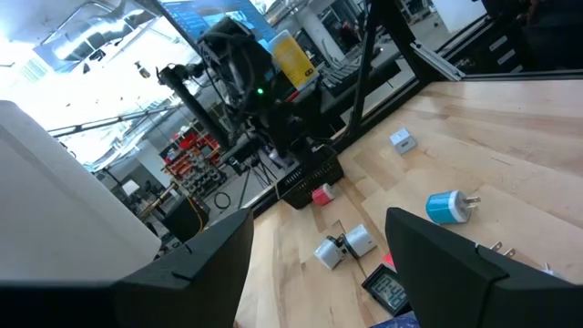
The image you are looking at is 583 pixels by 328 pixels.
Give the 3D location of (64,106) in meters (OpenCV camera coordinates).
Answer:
(-2.799, -0.741, 3.553)

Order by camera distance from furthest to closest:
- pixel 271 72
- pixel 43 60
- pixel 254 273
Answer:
pixel 43 60 > pixel 254 273 > pixel 271 72

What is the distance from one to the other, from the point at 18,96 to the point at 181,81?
3.48m

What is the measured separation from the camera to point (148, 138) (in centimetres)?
393.4

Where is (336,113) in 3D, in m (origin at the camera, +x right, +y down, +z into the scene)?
(0.149, -0.187, 1.034)

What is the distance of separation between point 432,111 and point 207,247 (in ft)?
2.00

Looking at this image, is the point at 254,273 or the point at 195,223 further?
the point at 195,223

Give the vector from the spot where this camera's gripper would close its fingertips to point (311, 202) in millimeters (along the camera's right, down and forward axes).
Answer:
(26, 57, 518)

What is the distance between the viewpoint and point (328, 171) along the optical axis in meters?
0.62

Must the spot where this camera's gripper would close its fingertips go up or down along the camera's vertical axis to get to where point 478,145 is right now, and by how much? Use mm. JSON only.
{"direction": "up", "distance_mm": 49}

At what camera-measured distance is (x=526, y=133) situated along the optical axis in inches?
14.01

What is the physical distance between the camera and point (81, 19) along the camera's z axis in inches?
128.97

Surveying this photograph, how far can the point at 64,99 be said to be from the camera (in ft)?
11.59

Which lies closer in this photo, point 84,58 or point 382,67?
point 382,67

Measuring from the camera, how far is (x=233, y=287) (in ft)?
0.27

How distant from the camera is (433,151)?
0.47 m

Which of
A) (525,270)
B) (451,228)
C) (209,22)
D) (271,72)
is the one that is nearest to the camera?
(525,270)

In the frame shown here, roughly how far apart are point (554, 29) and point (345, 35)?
375.3 centimetres

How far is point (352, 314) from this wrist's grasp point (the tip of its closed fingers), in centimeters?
25.1

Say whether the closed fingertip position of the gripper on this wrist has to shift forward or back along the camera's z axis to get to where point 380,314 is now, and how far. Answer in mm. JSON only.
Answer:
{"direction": "forward", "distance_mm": 180}

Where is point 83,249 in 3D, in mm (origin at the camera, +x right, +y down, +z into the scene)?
(-222, 87, 308)

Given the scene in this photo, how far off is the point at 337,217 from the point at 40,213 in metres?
0.39

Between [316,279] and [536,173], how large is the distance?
0.931 feet

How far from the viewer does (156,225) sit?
13.468 ft

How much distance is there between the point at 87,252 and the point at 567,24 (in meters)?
0.99

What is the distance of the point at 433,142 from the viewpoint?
1.613 feet

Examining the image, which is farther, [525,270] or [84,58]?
[84,58]
